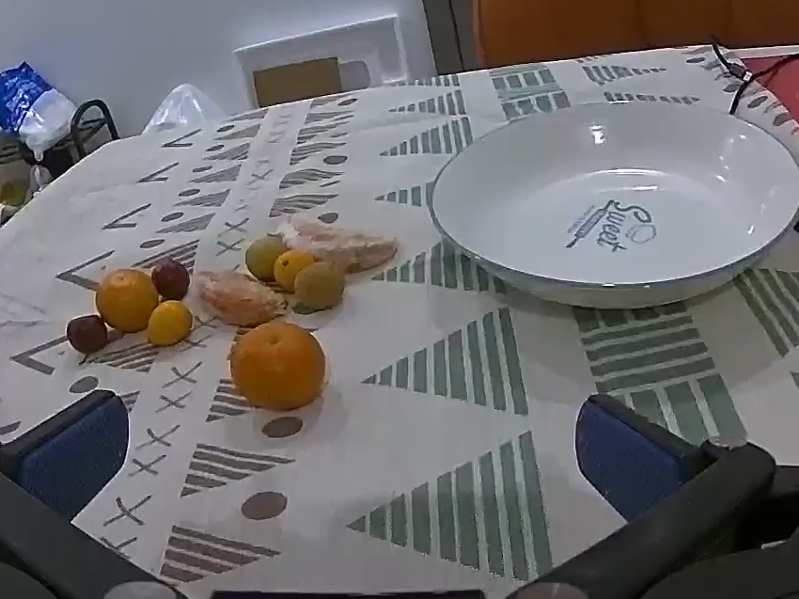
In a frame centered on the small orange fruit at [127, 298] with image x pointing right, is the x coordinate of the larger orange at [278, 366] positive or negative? positive
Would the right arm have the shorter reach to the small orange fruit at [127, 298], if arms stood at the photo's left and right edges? no
